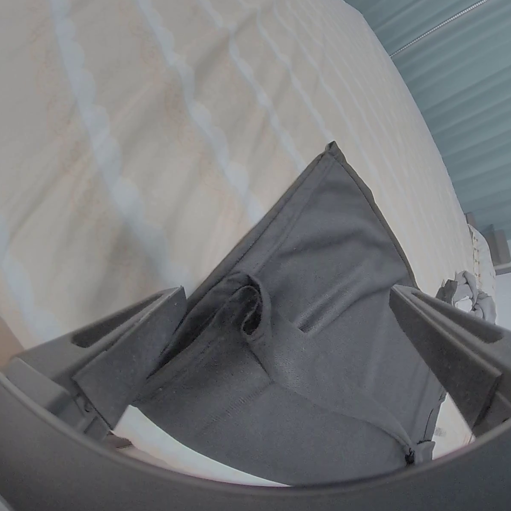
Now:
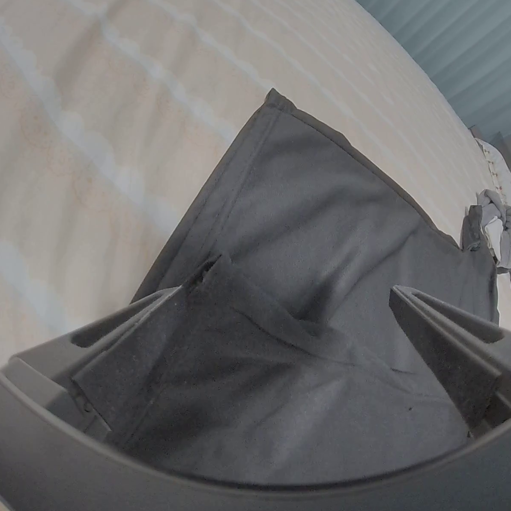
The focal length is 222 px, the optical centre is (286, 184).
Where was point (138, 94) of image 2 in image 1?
[250, 112]
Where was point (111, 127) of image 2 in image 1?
[229, 130]
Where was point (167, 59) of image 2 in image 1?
[270, 91]
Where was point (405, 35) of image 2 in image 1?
[431, 115]
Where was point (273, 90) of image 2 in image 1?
[334, 142]
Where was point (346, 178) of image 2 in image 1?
[365, 223]
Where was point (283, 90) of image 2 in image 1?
[339, 144]
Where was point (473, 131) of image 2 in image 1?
[467, 217]
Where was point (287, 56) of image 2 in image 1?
[344, 115]
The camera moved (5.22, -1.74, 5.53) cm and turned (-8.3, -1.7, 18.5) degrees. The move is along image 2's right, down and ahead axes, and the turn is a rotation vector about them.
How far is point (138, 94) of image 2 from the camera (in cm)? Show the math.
In image 1: (250, 112)
Lens distortion: too large to triangulate
Depth by eye ≈ 13.1 cm
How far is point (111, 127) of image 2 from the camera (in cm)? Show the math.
In image 1: (229, 130)
Lens distortion: too large to triangulate
Depth by eye ≈ 11.3 cm
